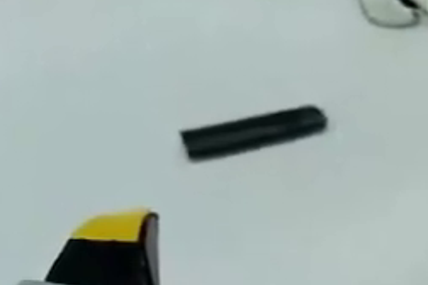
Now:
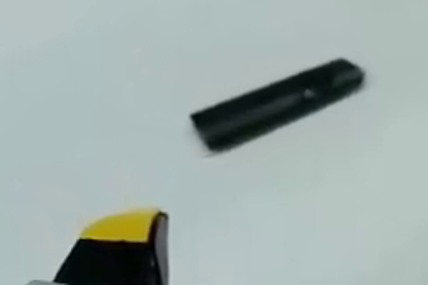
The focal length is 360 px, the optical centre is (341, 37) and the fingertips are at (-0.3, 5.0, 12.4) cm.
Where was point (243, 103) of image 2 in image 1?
[228, 127]
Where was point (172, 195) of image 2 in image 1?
[164, 201]
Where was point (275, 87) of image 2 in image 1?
[258, 119]
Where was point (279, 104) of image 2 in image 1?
[258, 131]
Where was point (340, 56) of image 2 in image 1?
[313, 103]
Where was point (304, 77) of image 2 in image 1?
[282, 115]
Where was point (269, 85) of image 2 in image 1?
[253, 117]
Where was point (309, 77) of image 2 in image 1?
[285, 115]
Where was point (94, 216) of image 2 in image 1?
[86, 216]
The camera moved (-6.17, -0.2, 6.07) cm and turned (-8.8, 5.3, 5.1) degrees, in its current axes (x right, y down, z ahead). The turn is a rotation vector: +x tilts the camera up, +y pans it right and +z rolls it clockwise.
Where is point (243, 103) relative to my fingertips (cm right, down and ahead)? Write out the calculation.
Same point in image 1: (228, 127)
Lens distortion: too large to triangulate
Depth ~ 26.6 cm
Right of the camera ~ -7.6 cm
Down from the camera ~ 5.1 cm
From the fingertips = (right, down, depth) - fingertips = (-7.6, 5.1, 26.6) - (-0.3, 5.0, 12.4) = (-7.3, 0.1, 14.2) cm
Would closing now pinch that exact spot? no
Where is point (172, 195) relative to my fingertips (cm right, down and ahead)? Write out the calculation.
Same point in image 1: (164, 201)
Lens distortion: too large to triangulate
Depth ~ 19.1 cm
Right of the camera ~ -10.6 cm
Down from the camera ~ 9.9 cm
From the fingertips = (right, down, depth) - fingertips = (-10.6, 9.9, 19.1) - (-0.3, 5.0, 12.4) = (-10.3, 4.9, 6.7) cm
Would closing now pinch that exact spot? no
